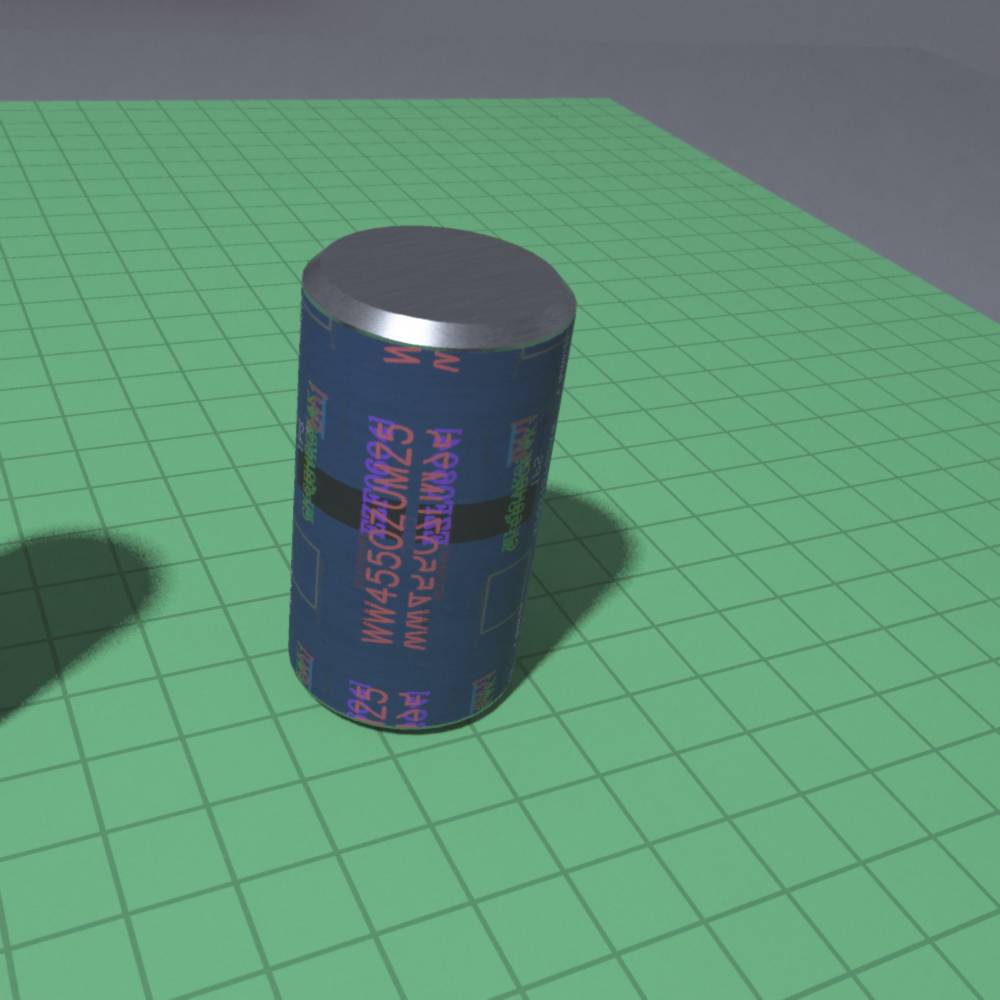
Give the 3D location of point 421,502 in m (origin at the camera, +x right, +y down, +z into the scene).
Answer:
(-0.018, 0.001, 0.281)

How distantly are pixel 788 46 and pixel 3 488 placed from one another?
5.426 meters

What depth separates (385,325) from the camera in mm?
261

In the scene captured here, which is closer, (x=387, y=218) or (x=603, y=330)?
(x=603, y=330)

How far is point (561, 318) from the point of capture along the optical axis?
0.277 meters

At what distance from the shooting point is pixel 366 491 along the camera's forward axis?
28.2 centimetres

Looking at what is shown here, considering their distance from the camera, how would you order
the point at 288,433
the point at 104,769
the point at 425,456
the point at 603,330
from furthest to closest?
the point at 603,330 → the point at 288,433 → the point at 104,769 → the point at 425,456

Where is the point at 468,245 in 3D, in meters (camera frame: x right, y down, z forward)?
(-0.008, -0.064, 0.300)

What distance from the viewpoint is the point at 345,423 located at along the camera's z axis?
276 millimetres

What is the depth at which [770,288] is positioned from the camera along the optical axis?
634mm

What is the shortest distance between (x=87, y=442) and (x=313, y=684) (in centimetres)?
15.7

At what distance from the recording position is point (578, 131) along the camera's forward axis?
0.839 m

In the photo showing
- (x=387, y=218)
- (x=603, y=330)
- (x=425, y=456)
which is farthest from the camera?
(x=387, y=218)

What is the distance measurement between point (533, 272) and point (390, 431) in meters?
0.055

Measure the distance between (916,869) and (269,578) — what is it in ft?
0.670

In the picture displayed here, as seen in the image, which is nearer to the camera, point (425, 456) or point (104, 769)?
point (425, 456)

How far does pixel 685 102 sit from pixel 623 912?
421.9 cm

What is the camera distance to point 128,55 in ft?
12.450

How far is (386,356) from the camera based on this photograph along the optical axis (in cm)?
26.2

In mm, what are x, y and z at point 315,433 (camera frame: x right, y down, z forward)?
(-44, -16, 286)

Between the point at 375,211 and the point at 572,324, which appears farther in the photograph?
the point at 375,211

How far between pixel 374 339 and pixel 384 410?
0.056ft

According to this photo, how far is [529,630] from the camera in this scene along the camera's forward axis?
37.0cm
